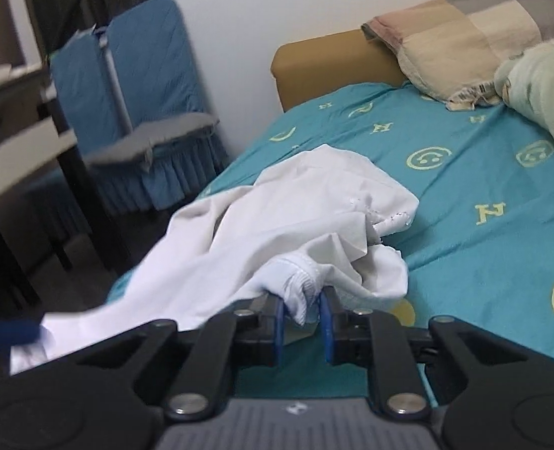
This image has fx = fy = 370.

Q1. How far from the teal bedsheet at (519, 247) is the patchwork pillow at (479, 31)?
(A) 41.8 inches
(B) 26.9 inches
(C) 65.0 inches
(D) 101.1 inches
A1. B

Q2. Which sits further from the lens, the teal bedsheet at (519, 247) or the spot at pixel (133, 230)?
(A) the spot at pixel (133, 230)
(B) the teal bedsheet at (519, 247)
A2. A

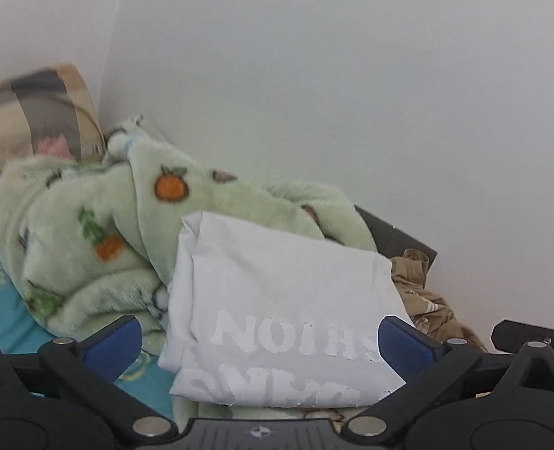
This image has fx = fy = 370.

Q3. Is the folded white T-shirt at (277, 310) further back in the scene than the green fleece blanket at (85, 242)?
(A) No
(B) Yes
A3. A

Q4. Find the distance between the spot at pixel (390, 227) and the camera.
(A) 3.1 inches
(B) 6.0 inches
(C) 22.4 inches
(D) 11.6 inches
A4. C

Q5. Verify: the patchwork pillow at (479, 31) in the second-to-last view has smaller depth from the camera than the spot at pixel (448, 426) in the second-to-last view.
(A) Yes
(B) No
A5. B

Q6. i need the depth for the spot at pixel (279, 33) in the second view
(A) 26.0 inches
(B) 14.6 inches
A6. A

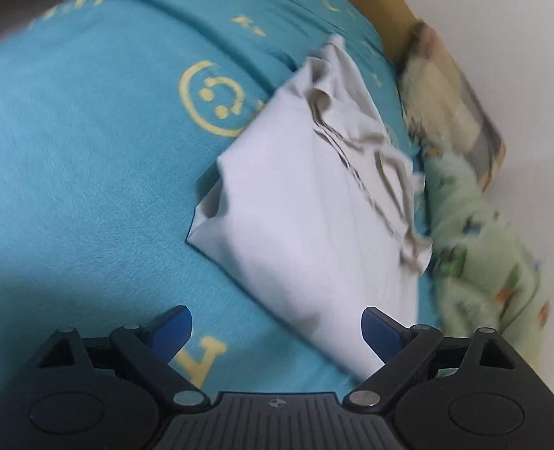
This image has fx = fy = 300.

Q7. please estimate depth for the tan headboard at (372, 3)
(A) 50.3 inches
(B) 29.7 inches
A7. B

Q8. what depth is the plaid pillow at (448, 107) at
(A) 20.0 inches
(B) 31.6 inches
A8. B

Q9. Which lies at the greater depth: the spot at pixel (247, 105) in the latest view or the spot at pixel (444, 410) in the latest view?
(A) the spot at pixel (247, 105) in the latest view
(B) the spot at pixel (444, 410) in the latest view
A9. A

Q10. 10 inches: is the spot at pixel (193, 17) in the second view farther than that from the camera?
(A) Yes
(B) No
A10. A

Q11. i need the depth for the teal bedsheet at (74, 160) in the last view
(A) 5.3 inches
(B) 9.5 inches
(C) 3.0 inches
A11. A

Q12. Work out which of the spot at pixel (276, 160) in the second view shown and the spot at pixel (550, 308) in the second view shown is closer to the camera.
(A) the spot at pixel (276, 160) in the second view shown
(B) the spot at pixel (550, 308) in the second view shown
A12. B

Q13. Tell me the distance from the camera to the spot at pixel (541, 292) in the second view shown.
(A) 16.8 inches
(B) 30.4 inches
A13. A

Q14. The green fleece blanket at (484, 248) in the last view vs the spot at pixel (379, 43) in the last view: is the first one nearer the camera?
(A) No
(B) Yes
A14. B

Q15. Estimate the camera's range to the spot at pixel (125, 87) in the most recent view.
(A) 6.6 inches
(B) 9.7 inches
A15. A

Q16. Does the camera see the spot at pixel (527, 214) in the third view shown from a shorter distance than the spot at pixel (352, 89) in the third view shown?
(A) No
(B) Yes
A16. A

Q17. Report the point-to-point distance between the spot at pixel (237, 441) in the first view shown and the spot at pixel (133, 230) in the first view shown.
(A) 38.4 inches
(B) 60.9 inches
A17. B

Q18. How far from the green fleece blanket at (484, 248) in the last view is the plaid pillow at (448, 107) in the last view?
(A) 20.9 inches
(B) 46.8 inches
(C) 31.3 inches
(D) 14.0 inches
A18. A

